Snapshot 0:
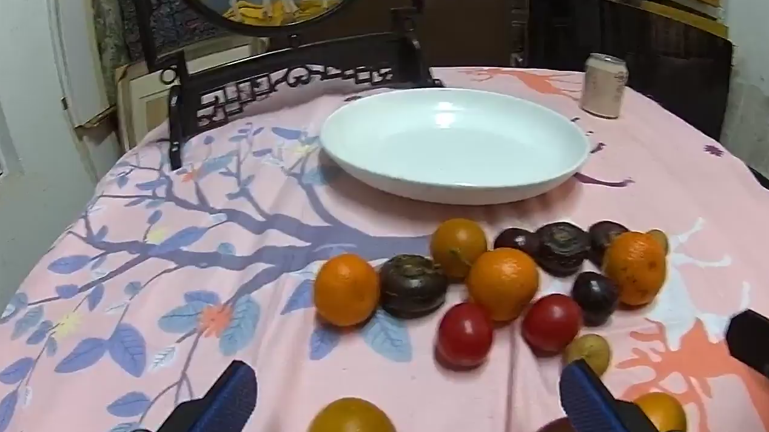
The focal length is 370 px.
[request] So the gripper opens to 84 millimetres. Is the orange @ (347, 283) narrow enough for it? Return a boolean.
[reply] True
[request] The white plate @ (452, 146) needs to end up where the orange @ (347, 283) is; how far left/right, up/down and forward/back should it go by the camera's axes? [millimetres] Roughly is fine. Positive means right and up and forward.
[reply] [-77, -126, -179]
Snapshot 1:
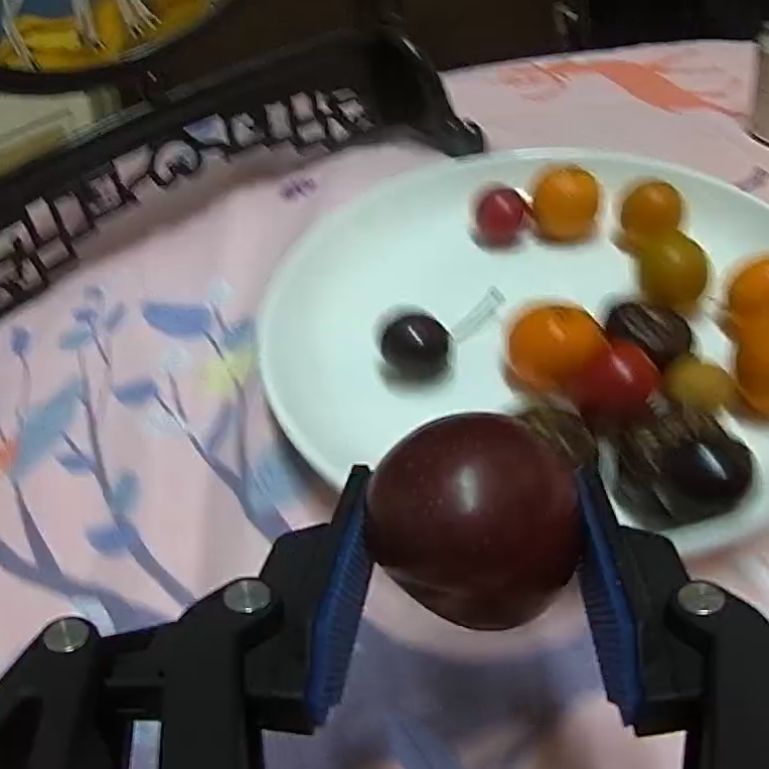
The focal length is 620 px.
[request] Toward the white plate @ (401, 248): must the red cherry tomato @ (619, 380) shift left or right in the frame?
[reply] left
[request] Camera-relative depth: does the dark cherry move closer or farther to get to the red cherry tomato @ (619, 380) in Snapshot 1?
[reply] farther
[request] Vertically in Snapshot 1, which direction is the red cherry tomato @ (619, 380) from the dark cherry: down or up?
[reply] up
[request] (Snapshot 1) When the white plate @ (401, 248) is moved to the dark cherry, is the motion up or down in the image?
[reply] down
